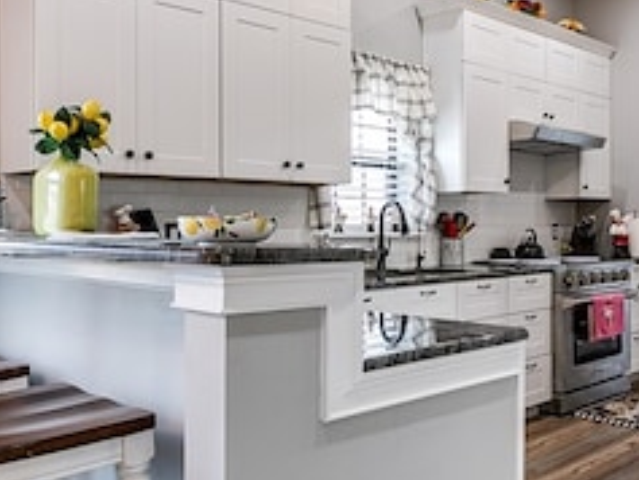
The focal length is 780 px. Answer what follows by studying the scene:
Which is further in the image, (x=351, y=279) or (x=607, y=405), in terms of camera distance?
(x=607, y=405)

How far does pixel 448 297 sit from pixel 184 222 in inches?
88.9

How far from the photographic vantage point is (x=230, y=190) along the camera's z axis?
3873 mm

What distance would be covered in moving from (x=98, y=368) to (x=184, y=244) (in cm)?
78

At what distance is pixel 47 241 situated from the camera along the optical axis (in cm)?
195

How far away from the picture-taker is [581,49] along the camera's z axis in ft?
18.2

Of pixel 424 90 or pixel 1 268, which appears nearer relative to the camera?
pixel 1 268

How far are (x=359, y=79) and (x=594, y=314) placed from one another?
83.9 inches

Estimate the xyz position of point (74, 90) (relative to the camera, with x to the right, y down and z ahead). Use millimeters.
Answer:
(-893, -562, 3030)

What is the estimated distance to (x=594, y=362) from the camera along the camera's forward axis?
16.2 ft

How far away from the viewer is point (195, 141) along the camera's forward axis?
11.2 ft

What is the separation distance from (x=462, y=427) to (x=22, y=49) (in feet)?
7.06

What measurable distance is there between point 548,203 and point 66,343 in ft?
14.4

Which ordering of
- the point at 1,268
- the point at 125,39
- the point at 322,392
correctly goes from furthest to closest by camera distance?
the point at 125,39, the point at 1,268, the point at 322,392

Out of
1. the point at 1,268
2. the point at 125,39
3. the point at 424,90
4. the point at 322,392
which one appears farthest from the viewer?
the point at 424,90

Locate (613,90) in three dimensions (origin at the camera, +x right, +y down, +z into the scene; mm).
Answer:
(2328, -1184, 5875)

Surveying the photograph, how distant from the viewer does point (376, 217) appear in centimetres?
469

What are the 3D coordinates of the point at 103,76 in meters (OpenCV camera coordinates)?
(-0.81, -0.63, 3.11)

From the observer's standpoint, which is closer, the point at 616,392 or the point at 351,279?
the point at 351,279

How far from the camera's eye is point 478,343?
1897 mm

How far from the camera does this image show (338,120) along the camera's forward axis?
3969mm

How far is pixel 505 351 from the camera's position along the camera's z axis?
6.60 feet

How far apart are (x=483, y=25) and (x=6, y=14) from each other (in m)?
2.88
